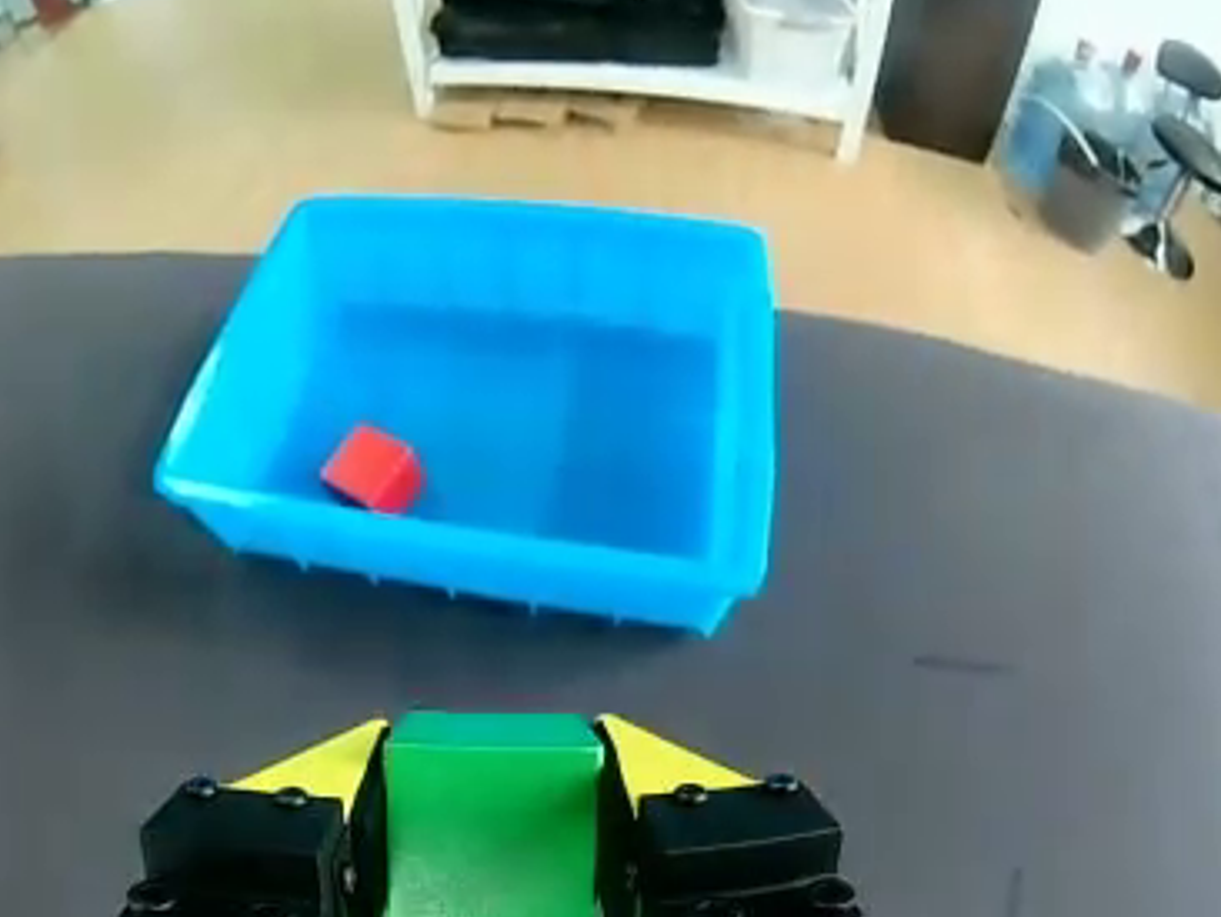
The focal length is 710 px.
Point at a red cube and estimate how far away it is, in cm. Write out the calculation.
Position in the image: (368, 468)
Edges: (338, 448), (414, 496)
Span in pixels = sqrt((414 - 338)^2 + (496 - 448)^2) = 90 px
Physical span ≈ 3.8 cm
Distance = focal length * physical span / span in pixels = 710 * 3.8 / 90 = 30.0 cm
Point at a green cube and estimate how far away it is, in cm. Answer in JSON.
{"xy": [488, 828], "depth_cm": 9.7}
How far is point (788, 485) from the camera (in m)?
0.305
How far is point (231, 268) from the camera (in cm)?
41.9
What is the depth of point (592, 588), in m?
0.251
